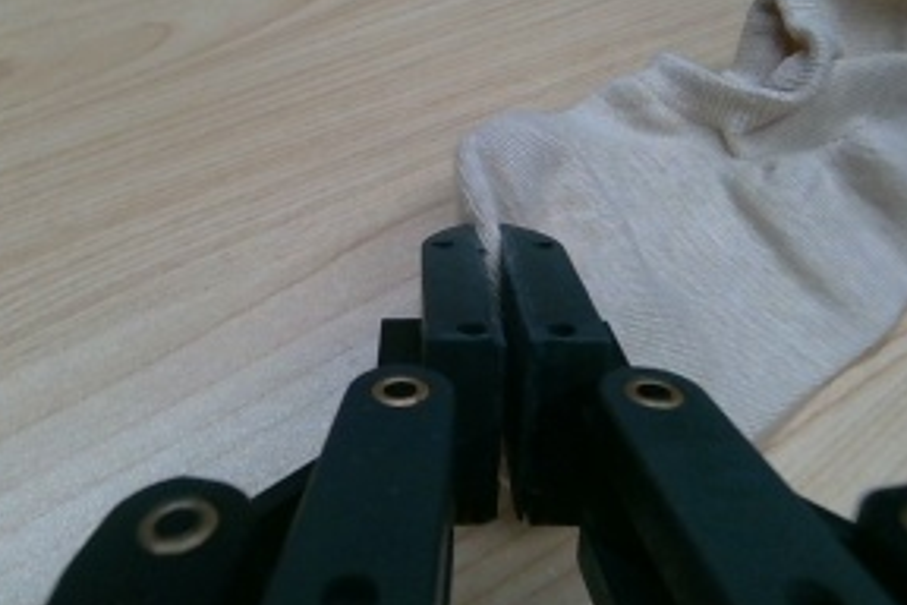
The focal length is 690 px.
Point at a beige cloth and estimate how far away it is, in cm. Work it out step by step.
Pixel: (760, 190)
Edge pixels: (672, 58), (890, 323)
Size in the image = √((890 − 672)² + (323 − 58)²) = 343 px
Actual size ≈ 7.6 cm
Distance from the camera = focal length × actual size ÷ size in the image = 690 × 7.6 ÷ 343 = 15.3 cm
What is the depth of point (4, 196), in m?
0.15
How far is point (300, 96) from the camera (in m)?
0.18
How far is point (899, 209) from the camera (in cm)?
15.5
